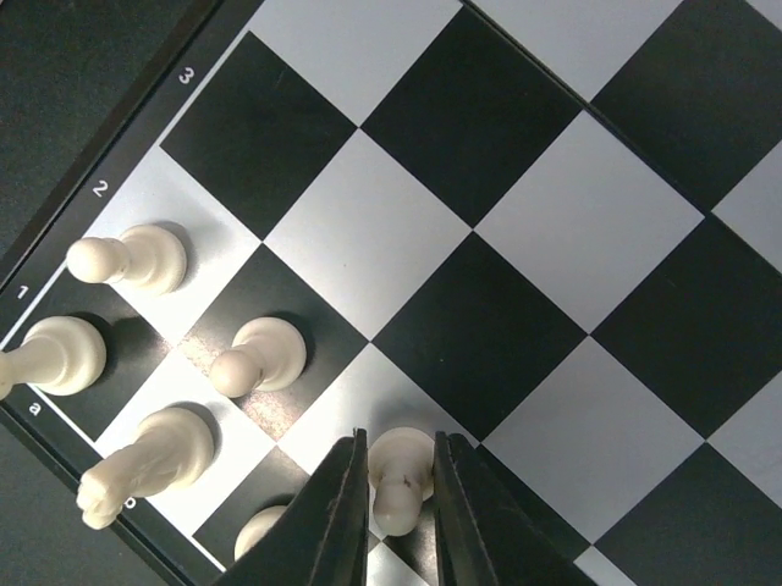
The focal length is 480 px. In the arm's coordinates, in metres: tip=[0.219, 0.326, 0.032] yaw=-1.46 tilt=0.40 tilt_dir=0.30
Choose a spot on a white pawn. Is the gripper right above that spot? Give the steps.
White pawn: at (400, 457)
Where the gripper would land: (399, 460)
Offset right in the picture ≈ 0.000 m
Offset up in the picture ≈ 0.001 m
Picture right, in the arm's axes = (cos(yaw), sin(yaw)) = (cos(-1.46), sin(-1.46)) = (0.111, -0.994)
Picture up, in the arm's axes = (-sin(yaw), cos(yaw)) = (0.994, 0.111)
Move = offset right × picture right + offset up × picture up = 0.000 × (0.111, -0.994) + 0.001 × (0.994, 0.111) = (0.001, 0.000) m
New position = tip + move = (0.219, 0.326) + (0.001, 0.000) = (0.220, 0.326) m
Length of the move = √(0.001² + 0.000²) = 0.001 m
Lined up (within 0.02 m)? 0.001 < 0.02, so yes
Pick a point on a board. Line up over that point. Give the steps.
Board: at (506, 213)
Where the gripper would land: (399, 460)
Offset right in the picture ≈ 0.022 m
Offset up in the picture ≈ 0.049 m
Picture right, in the arm's axes = (cos(yaw), sin(yaw)) = (cos(-1.46), sin(-1.46)) = (0.111, -0.994)
Picture up, in the arm's axes = (-sin(yaw), cos(yaw)) = (0.994, 0.111)
Move = offset right × picture right + offset up × picture up = 0.022 × (0.111, -0.994) + 0.049 × (0.994, 0.111) = (0.051, -0.016) m
New position = tip + move = (0.219, 0.326) + (0.051, -0.016) = (0.270, 0.310) m
Length of the move = √(0.051² + (-0.016)²) = 0.053 m
Lined up already (within 0.02 m)? 0.053 ≥ 0.02, so no
